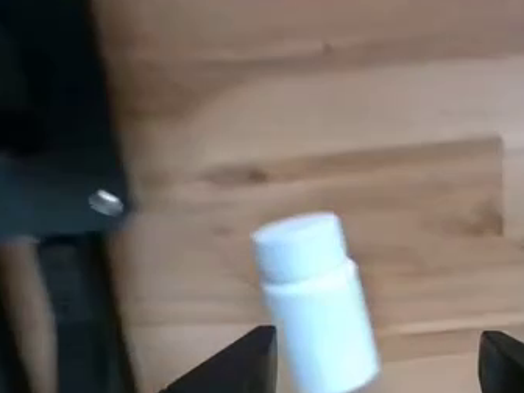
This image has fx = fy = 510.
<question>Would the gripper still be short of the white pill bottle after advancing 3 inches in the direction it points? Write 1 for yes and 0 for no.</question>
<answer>1</answer>
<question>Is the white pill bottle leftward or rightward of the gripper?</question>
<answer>Left.</answer>
